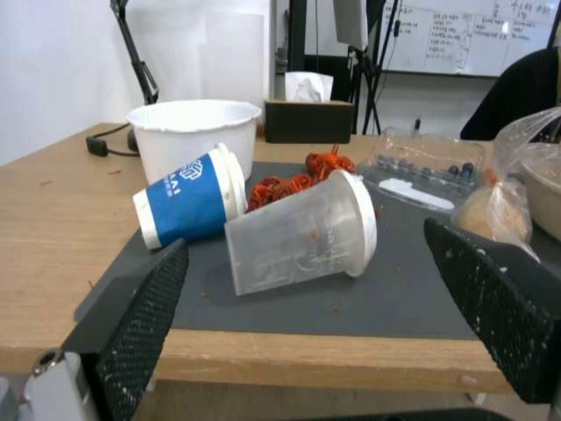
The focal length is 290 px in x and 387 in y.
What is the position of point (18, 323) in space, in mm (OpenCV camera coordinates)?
(-245, 78, 265)

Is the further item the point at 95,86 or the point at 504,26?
the point at 504,26

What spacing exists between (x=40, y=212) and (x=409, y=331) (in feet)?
1.689

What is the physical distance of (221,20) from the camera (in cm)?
70.8

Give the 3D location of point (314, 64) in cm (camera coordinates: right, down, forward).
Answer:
(33.0, -105.9, 269.0)

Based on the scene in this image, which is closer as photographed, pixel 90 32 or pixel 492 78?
pixel 90 32

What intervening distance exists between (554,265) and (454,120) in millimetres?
2798

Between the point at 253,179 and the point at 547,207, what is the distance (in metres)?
0.446

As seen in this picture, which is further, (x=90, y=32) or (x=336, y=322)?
(x=90, y=32)

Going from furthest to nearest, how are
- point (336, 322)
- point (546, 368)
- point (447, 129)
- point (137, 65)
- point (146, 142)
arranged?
point (447, 129)
point (137, 65)
point (146, 142)
point (336, 322)
point (546, 368)

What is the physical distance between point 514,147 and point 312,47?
254.7 centimetres

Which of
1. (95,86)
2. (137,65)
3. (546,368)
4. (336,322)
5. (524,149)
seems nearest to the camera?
(546,368)

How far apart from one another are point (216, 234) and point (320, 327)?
0.587ft

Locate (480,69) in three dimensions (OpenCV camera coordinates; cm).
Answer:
(170.6, -91.6, 238.7)

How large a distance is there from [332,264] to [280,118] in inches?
18.98

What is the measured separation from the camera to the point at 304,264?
27.9cm

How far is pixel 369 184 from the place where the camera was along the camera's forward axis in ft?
1.689

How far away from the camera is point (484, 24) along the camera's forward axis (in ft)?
7.453

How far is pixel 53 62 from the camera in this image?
78.0 cm

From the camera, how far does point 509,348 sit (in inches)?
3.06

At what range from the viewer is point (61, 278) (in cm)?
31.5

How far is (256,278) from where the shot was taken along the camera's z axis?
273mm

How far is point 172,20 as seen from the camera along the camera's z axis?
74.9 cm
